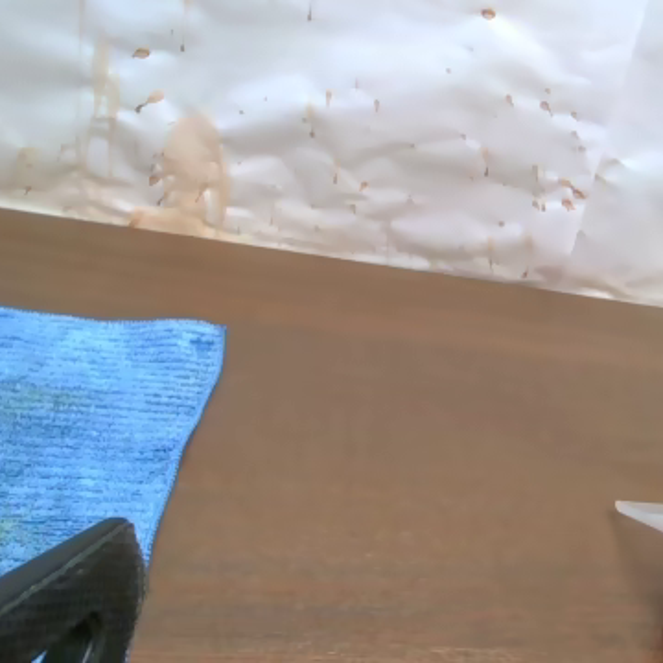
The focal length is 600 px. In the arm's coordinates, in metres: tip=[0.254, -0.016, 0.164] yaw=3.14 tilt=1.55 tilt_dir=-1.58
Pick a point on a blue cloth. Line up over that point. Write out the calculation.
Blue cloth: pixel (21, 411)
Spot straight below the gripper: below the picture
Error right in the picture ≈ -0.205 m
Error up in the picture ≈ 0.192 m
Picture right, in the arm's axes = (cos(yaw), sin(yaw)) = (cos(3.14), sin(3.14)) = (-1.000, 0.002)
Picture up, in the arm's axes = (-sin(yaw), cos(yaw)) = (-0.002, -1.000)
Move = error right * picture right + error up * picture up = -0.205 * (-1.000, 0.002) + 0.192 * (-0.002, -1.000) = (0.205, -0.192) m
Goal = tip + move = (0.254, -0.016) + (0.205, -0.192) = (0.459, -0.208) m
Length of the move = sqrt(0.205^2 + (-0.192)^2) = 0.281 m
Lined up already (within 0.02 m)? 0.281 >= 0.02, so no
